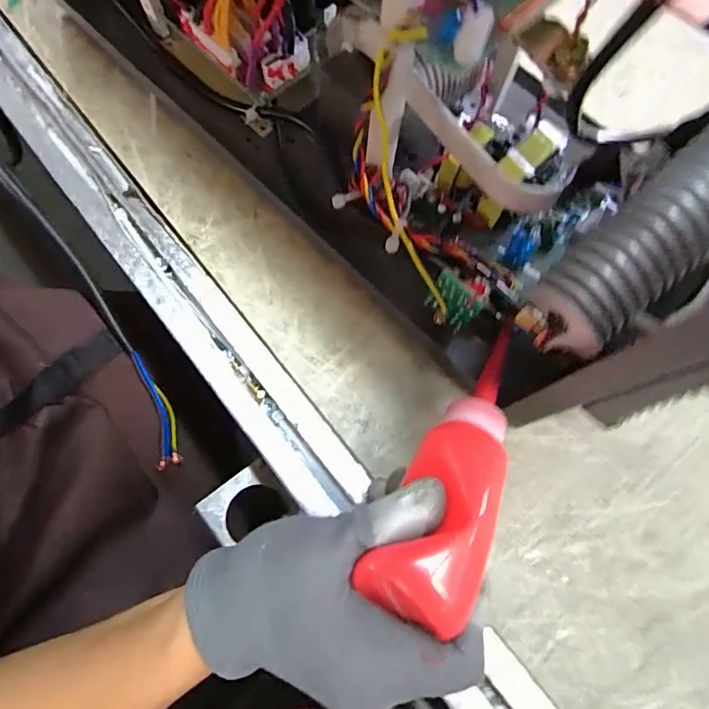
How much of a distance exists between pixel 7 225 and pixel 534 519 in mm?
1351

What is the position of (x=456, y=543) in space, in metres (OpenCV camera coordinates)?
(0.037, 0.069, 0.167)

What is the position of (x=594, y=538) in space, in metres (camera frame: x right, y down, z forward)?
(0.132, 0.101, 0.252)

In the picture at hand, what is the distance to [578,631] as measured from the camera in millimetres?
237

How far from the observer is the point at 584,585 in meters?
0.244

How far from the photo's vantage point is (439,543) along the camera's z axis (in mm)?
168

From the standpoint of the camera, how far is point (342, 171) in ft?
0.911

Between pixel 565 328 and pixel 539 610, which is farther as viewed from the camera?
pixel 539 610

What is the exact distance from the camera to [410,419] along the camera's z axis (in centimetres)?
26.7

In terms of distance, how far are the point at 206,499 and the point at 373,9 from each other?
0.911 feet

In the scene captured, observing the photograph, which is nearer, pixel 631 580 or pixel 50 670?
pixel 50 670

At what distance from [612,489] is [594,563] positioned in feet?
0.136

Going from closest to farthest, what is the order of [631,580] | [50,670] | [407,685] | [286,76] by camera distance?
1. [407,685]
2. [50,670]
3. [631,580]
4. [286,76]

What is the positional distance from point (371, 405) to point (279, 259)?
11.2 centimetres

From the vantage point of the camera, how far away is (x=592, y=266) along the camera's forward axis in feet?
0.599

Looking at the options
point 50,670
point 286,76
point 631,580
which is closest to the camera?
point 50,670

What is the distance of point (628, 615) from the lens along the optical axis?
24.0 centimetres

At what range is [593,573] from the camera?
0.808 feet

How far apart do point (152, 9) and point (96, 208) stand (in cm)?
14.7

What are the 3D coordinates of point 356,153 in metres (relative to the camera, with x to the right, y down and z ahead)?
(0.001, -0.102, 0.234)

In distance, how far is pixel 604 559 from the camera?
0.249 m

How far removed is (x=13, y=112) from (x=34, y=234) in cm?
99.1

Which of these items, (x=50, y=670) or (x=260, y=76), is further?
(x=260, y=76)
